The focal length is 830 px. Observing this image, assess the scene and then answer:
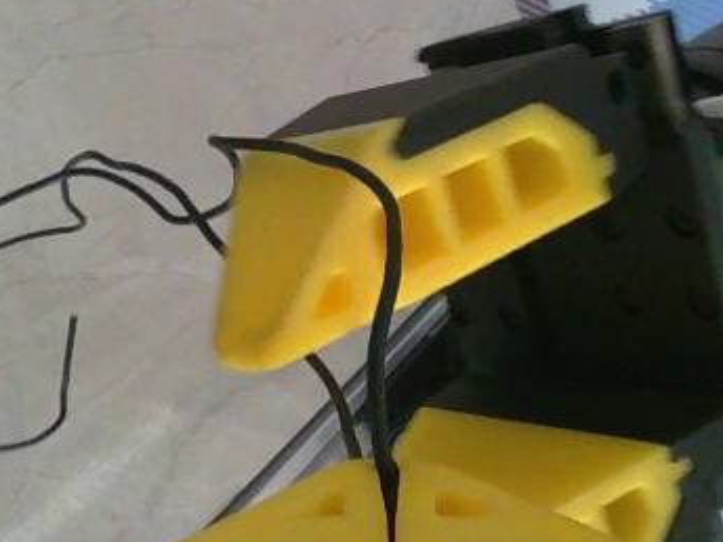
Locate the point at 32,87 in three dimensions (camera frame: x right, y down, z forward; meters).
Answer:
(-0.160, -0.089, 0.397)

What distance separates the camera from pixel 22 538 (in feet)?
1.25

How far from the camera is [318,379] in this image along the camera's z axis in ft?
1.65

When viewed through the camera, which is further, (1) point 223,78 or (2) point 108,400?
(1) point 223,78

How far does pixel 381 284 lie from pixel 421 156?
0.062 ft

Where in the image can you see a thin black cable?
[381,320]

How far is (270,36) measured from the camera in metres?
0.50

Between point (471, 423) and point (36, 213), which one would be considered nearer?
point (471, 423)

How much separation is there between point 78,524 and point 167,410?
6.6cm

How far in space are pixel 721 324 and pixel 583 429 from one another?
0.106 feet

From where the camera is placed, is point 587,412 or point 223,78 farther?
point 223,78

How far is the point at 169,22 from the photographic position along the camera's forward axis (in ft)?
1.48

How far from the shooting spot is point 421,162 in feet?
0.38

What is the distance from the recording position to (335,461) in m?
0.51

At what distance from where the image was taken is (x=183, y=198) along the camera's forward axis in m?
0.44

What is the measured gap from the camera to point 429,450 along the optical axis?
0.17 m

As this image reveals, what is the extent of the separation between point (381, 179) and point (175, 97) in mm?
364

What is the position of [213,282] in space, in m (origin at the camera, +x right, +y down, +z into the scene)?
(-0.081, 0.006, 0.458)
